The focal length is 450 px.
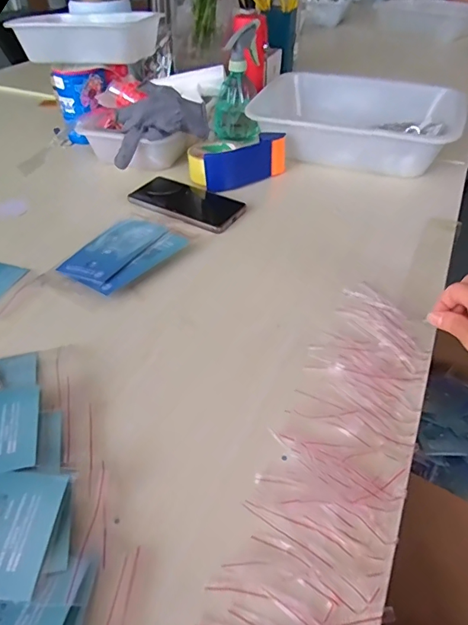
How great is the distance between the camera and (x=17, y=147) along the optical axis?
1175mm

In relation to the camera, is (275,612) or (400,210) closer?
(275,612)

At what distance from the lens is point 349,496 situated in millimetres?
335

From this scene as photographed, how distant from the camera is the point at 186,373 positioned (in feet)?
1.43

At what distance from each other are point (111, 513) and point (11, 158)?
3.741ft

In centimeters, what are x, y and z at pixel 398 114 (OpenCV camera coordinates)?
(30.3, -36.5, 82.4)

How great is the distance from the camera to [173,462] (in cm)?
36.0

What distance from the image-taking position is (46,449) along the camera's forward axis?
350 mm

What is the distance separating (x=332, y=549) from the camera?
1.021ft

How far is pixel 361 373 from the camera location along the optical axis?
1.379ft

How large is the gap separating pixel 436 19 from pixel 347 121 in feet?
3.42

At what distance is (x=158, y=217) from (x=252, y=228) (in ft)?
0.44

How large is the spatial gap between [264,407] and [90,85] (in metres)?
0.67

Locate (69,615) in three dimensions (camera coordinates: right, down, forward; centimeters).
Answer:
(-9.8, 18.0, 26.7)

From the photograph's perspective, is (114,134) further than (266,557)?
Yes

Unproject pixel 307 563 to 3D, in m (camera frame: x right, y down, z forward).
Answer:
(0.049, 0.167, 0.304)

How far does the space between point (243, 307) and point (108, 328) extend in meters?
0.15

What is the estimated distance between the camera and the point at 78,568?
0.951 ft

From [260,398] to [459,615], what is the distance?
561 mm

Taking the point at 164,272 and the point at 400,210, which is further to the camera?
the point at 400,210

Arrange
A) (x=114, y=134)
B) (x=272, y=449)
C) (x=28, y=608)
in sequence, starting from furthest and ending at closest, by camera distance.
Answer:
(x=114, y=134) > (x=272, y=449) > (x=28, y=608)

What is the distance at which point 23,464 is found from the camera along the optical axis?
335 millimetres

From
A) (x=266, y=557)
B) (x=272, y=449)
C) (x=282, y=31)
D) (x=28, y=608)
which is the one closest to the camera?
(x=28, y=608)
